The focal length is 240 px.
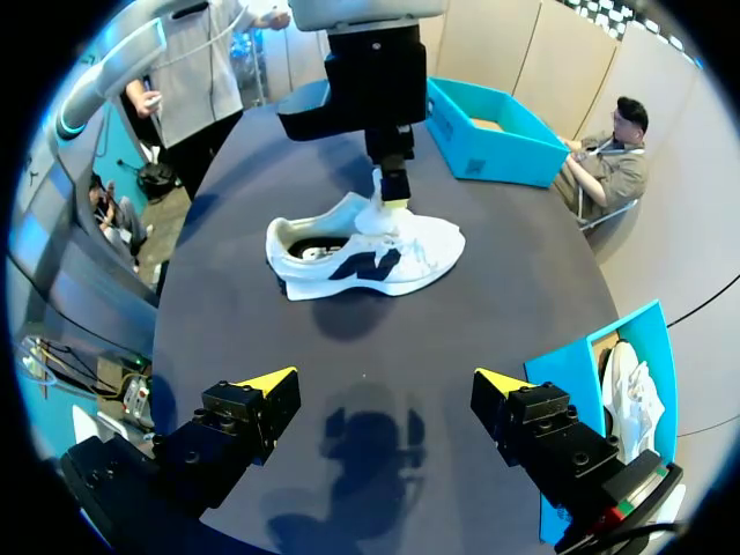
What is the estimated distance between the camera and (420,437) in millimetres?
276

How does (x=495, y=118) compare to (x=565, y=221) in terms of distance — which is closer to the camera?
(x=565, y=221)

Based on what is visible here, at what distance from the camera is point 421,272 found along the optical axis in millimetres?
341

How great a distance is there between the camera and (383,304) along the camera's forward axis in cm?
35.8

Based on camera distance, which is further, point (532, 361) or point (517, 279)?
point (517, 279)

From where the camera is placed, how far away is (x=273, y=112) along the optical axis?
65.0cm

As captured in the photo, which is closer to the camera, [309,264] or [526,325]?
[309,264]

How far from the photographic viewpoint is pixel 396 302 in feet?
1.181

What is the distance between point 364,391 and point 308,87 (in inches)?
13.66

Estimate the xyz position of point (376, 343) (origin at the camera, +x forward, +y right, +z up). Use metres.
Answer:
(0.331, -0.013, -0.083)

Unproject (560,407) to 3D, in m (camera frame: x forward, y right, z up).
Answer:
(0.062, 0.062, -0.044)

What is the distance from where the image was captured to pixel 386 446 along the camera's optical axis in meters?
0.268

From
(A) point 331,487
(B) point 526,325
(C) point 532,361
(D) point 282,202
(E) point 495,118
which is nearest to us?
(A) point 331,487

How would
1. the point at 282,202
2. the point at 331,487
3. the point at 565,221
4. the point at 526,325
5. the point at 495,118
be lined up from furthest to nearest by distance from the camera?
1. the point at 495,118
2. the point at 565,221
3. the point at 282,202
4. the point at 526,325
5. the point at 331,487

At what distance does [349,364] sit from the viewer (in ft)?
1.034

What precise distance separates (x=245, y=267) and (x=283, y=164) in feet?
0.941

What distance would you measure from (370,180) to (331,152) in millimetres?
156

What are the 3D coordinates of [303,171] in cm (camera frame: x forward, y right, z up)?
(48.4, -18.5, 25.3)

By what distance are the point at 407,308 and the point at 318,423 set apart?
0.685ft

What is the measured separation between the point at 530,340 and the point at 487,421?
0.318 meters

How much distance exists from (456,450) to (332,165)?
58.6cm

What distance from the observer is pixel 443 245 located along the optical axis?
0.345 metres

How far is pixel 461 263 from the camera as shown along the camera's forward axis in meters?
0.399
